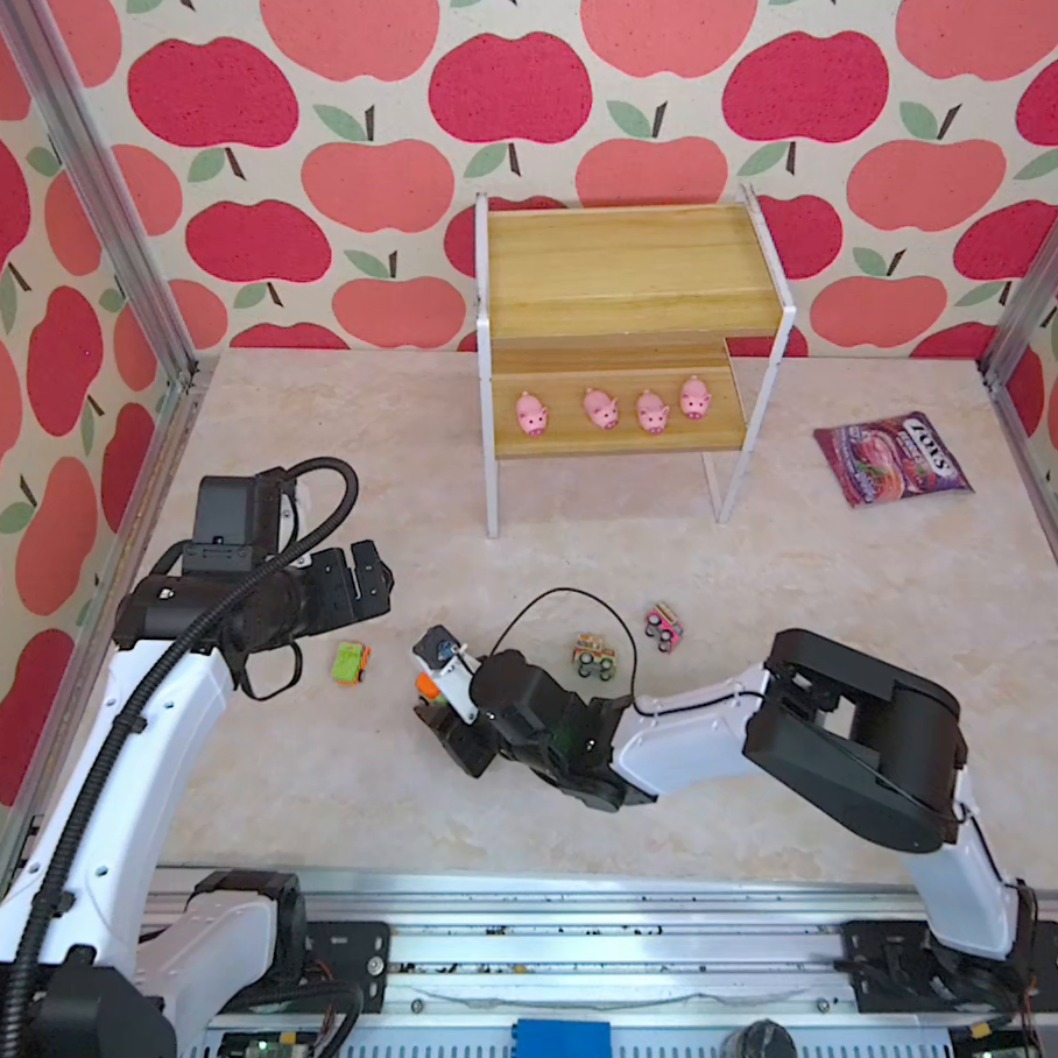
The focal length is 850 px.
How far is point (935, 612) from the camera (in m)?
0.984
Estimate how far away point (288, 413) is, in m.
1.180
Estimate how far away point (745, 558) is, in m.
1.031
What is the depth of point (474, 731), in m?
0.805
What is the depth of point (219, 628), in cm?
53.0
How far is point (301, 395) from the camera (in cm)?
120.3
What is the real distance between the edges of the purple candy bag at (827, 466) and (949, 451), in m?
0.158
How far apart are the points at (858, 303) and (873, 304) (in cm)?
2.2
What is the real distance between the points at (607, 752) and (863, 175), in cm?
76.5
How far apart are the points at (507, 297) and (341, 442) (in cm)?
41.9
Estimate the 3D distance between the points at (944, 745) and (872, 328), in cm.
82.1
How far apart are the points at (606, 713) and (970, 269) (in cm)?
82.3
